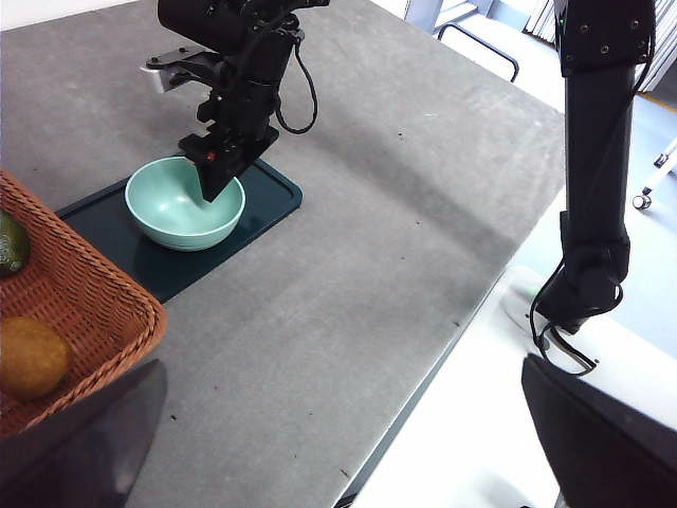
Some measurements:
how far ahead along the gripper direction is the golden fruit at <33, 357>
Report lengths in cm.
22.1 centimeters
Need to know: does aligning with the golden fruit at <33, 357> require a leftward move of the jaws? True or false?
true
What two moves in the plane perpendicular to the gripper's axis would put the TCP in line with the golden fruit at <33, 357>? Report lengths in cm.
24.7 centimeters to the left and 13.7 centimeters down
